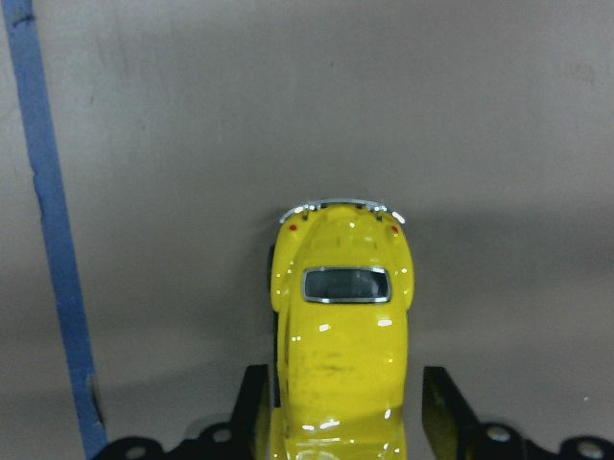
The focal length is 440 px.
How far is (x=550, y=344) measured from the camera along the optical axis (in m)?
0.170

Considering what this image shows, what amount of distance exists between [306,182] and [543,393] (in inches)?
4.88

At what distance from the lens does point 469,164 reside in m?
0.159

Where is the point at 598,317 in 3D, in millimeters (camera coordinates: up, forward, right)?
(-33, 169, 110)

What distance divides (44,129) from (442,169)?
0.140m

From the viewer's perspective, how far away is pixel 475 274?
0.543ft

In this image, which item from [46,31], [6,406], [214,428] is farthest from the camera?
[6,406]

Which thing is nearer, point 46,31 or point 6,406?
point 46,31

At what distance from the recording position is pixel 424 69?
0.153 meters

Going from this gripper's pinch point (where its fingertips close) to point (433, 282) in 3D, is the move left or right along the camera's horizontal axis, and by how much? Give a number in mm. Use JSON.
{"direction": "right", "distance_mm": 34}

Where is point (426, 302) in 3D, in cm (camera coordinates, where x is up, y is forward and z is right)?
(-2.7, 16.7, 4.4)

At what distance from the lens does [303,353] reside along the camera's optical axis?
129mm

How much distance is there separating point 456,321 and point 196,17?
5.61 inches

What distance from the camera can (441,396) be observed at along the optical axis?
125mm

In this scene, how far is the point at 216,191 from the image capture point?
0.159 metres

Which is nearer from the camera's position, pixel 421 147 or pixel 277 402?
pixel 277 402

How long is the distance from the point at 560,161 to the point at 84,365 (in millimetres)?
191

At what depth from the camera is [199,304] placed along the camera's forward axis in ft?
0.544

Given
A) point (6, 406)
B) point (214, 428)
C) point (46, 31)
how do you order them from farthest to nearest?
point (6, 406) → point (46, 31) → point (214, 428)

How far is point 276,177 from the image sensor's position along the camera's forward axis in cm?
15.9

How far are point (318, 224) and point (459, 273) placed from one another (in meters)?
0.061

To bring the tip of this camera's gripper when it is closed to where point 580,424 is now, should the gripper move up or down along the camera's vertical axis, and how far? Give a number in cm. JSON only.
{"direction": "down", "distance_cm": 1.9}

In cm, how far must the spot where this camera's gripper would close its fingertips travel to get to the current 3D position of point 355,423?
2.9

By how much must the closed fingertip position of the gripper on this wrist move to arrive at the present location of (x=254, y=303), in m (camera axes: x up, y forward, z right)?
(0.031, 0.006, -0.033)

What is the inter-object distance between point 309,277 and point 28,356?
11.7 cm

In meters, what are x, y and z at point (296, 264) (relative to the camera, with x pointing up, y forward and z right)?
(-0.010, 0.136, -0.004)
